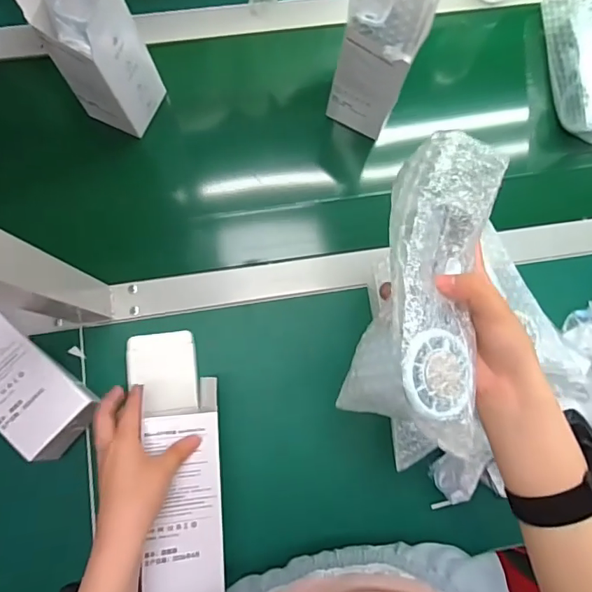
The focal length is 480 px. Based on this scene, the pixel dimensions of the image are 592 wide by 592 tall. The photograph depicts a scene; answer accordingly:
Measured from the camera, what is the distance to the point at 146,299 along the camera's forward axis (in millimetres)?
552

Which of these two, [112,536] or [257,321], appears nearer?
[112,536]

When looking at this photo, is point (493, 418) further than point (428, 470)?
No

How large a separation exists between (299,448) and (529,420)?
0.288m

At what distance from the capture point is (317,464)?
563 millimetres

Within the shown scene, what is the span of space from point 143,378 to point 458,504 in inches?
14.24

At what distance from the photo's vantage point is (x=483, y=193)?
316 mm

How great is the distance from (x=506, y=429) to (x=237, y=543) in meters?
0.325

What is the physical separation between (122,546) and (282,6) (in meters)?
0.613

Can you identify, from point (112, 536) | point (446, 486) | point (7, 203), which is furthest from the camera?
point (7, 203)

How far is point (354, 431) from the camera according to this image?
0.564 m

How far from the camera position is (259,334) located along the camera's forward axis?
556 millimetres

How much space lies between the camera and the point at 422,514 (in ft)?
1.746

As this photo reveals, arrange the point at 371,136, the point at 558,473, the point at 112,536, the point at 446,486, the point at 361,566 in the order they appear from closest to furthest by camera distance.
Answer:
the point at 558,473 < the point at 112,536 < the point at 361,566 < the point at 446,486 < the point at 371,136

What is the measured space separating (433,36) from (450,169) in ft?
1.971

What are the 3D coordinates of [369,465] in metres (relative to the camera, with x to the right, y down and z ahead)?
(0.083, 0.190, 0.558)

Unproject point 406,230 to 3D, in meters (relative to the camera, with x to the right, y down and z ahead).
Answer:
(0.071, -0.043, 0.310)

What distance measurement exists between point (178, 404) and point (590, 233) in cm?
51.6

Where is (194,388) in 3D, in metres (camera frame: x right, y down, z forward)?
(-0.110, 0.099, 0.531)

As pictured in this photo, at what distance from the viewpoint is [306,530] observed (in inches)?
21.63

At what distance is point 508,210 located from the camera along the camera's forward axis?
1.061 m

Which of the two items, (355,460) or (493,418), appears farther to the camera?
(355,460)

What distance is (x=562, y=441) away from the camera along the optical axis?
1.118 ft
